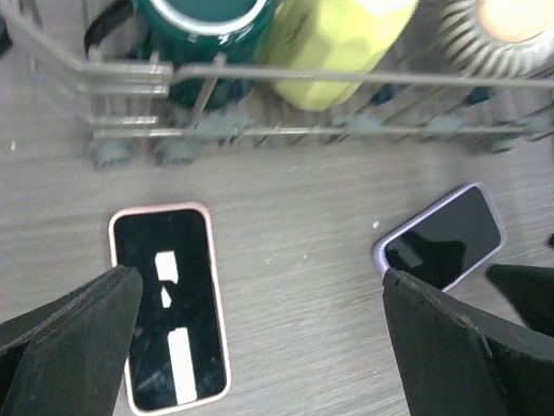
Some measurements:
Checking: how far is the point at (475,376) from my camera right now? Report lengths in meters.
roughly 0.084 meters
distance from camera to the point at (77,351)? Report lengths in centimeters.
roughly 9.7 centimeters
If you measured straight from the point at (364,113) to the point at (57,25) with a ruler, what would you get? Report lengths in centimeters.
roughly 23.9 centimeters
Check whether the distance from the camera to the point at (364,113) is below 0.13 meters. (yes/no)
no
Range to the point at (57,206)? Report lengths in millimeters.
roughly 299 millimeters
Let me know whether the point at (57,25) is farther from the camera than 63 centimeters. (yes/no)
no
